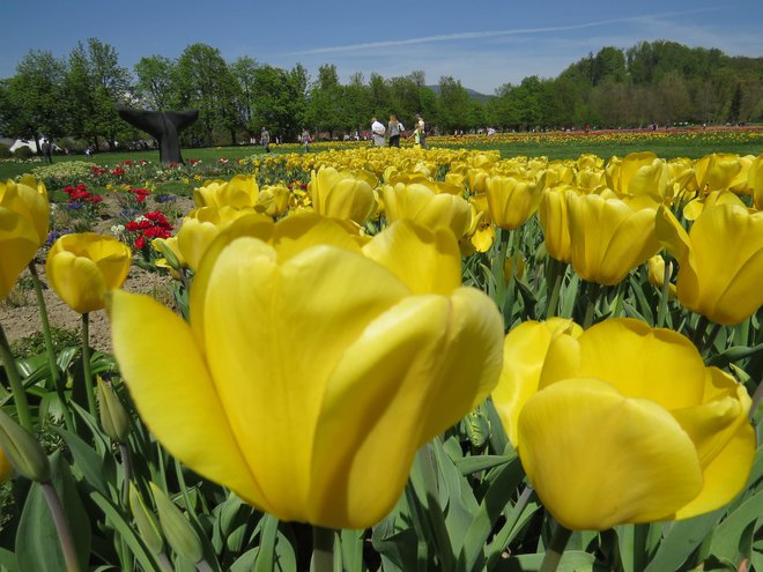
The physical width of the yellow tulip seen at (x=312, y=366) comes out to 3.1 inches.
From the lens, the yellow tulip seen at (x=312, y=366) is about 6.4 inches away.
By my estimate, the yellow tulip petal seen at (x=283, y=347) is 6.3 inches from the camera.
